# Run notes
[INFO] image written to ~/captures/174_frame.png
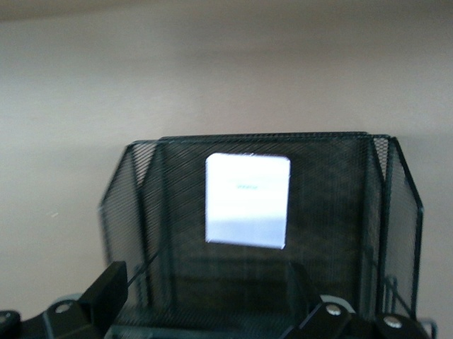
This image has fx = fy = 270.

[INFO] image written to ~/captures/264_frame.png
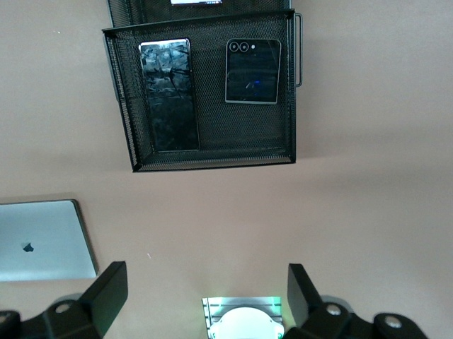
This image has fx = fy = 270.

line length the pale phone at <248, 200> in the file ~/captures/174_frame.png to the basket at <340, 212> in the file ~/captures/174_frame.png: 5.3 in.
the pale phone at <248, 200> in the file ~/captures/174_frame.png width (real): 2.9 in.
